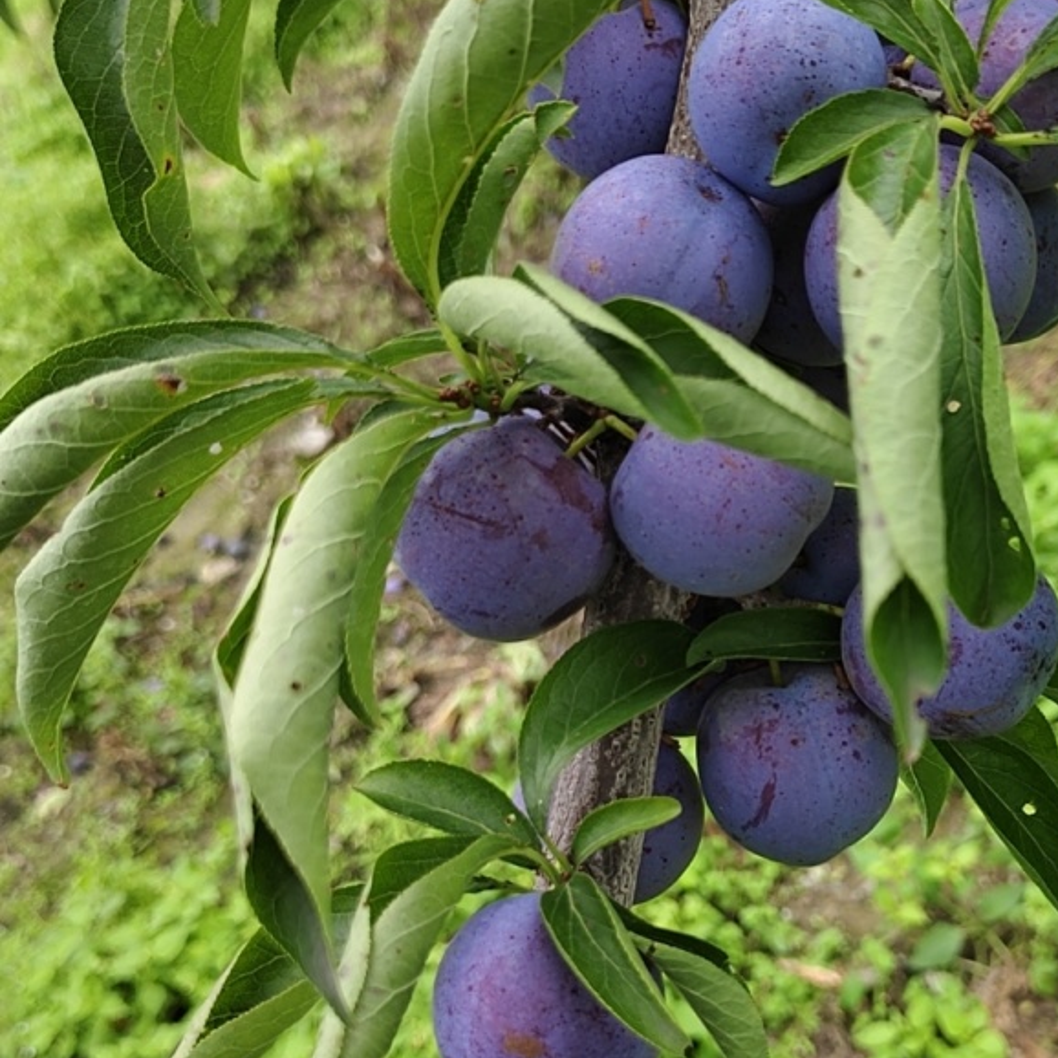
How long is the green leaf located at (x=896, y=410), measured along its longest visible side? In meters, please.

Probably 0.108 m.

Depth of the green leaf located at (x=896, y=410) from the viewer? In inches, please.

Estimated at 14.2 in.

